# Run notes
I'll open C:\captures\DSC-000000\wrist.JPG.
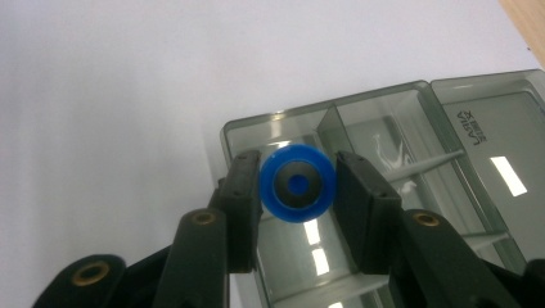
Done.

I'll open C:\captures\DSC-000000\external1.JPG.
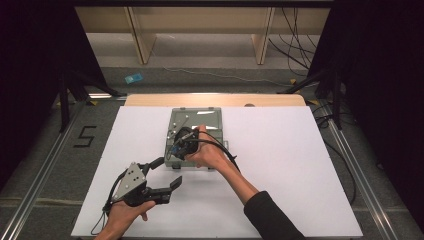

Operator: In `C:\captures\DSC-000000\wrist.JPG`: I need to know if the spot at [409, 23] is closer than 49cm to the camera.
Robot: Yes.
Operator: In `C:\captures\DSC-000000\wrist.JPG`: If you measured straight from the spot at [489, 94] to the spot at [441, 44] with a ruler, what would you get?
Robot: Around 6.1cm.
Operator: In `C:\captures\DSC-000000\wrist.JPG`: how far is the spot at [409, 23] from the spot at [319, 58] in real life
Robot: Around 9.7cm.
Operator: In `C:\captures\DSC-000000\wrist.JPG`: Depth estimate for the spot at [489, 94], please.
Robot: Around 21.3cm.
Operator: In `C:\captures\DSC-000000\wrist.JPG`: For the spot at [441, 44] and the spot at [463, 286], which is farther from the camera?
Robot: The spot at [441, 44].
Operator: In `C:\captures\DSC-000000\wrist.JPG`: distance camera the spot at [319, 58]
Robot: Around 22.1cm.
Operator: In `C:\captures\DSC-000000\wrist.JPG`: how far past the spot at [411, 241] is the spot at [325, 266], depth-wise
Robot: Around 10.7cm.
